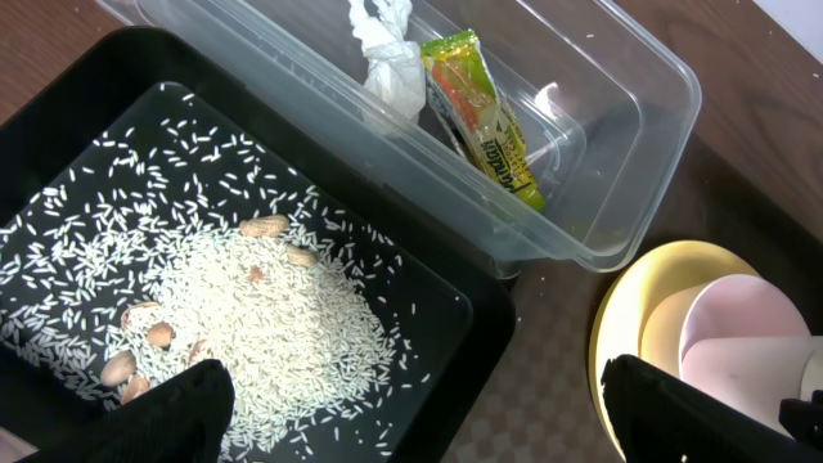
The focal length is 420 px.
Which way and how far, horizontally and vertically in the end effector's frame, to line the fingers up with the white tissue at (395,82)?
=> left: 1.1 cm; up: 4.3 cm
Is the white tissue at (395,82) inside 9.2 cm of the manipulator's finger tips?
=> no
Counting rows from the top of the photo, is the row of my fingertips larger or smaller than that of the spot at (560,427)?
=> smaller
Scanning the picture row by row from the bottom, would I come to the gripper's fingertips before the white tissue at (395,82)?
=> yes
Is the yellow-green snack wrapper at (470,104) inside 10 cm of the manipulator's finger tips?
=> no
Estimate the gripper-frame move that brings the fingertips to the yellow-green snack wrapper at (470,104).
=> right: 3.8 cm; up: 2.7 cm; forward: 21.5 cm
